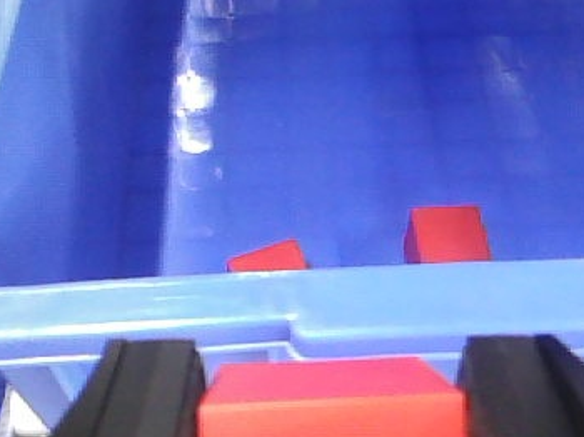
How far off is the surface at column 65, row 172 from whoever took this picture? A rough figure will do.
37 centimetres
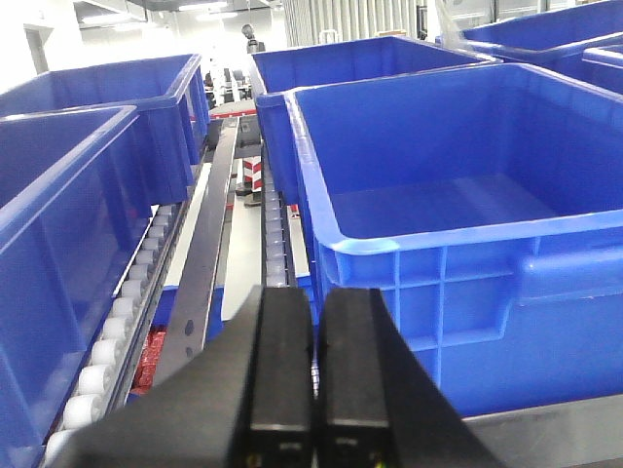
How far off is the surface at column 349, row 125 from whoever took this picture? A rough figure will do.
66 centimetres
